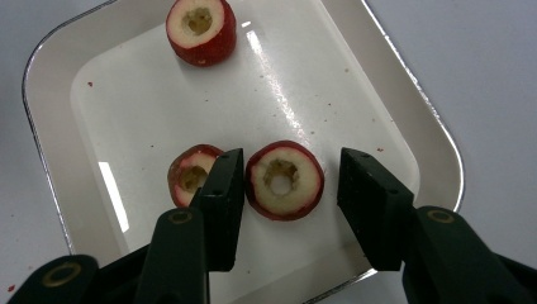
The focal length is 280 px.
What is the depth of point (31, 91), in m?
0.121
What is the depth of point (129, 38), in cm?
13.8
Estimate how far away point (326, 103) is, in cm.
12.5
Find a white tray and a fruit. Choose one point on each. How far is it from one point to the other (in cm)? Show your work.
White tray: at (314, 85), depth ≈ 12.6 cm
Fruit: at (284, 176), depth ≈ 10.6 cm
Gap across the image ≈ 4.3 cm
Depth gap = 12.6 − 10.6 = 2.0 cm
Distance = √(gap across the image² + depth gap²) = √(4.3² + 2.0²) = 4.7 cm
